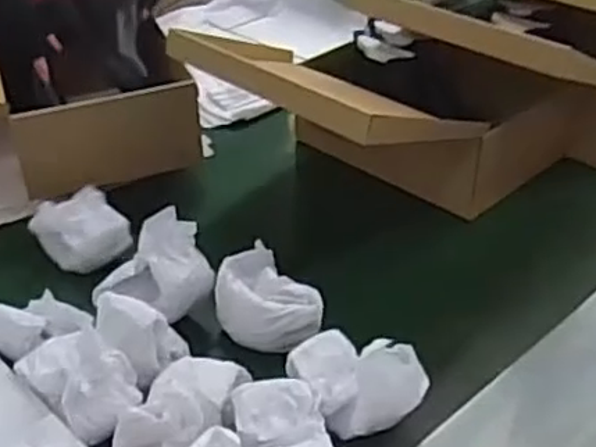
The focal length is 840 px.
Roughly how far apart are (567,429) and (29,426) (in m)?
0.521

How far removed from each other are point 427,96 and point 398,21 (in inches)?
5.28

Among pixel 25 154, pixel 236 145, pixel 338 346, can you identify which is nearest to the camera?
pixel 338 346

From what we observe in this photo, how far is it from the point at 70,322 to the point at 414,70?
2.083 feet

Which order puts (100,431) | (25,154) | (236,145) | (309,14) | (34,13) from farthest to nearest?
(309,14), (236,145), (34,13), (25,154), (100,431)

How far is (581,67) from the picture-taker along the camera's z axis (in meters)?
1.206

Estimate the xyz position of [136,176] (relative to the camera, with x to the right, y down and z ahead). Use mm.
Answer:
(-228, -66, 1179)

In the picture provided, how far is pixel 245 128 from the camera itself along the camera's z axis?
4.560ft

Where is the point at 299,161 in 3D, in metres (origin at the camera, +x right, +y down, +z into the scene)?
(0.002, -0.096, 1.307)

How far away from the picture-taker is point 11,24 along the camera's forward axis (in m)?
1.221

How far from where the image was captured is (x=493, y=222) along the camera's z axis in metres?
1.192

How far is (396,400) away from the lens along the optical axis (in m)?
0.802

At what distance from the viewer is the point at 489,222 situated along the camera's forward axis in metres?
1.191

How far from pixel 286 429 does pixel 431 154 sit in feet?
1.710

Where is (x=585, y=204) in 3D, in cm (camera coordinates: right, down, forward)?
(42.0, -2.7, 123.4)

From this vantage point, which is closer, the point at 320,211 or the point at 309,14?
the point at 320,211

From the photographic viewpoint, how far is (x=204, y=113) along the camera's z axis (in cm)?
142.6

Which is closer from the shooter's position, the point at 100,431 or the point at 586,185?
the point at 100,431

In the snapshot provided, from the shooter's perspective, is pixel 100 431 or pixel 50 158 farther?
pixel 50 158

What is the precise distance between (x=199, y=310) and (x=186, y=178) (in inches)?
13.29

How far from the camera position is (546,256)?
1.142m

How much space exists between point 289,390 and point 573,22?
0.886m

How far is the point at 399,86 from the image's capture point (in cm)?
124.9
